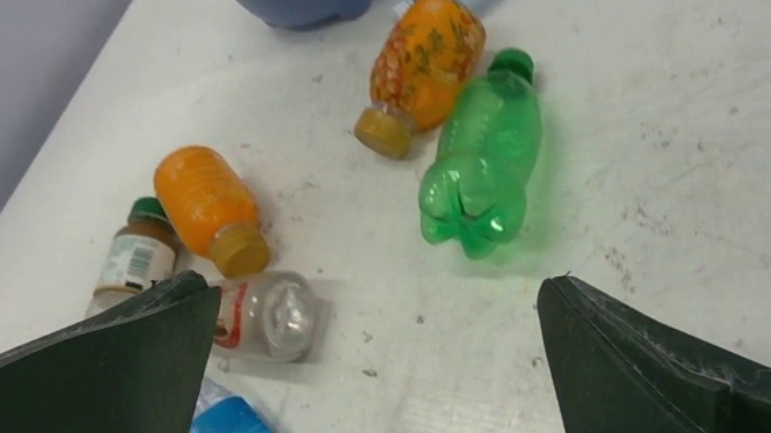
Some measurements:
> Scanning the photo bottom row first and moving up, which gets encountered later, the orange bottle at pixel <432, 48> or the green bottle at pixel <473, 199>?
the orange bottle
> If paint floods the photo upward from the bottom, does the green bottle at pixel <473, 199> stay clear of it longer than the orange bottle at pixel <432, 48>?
no
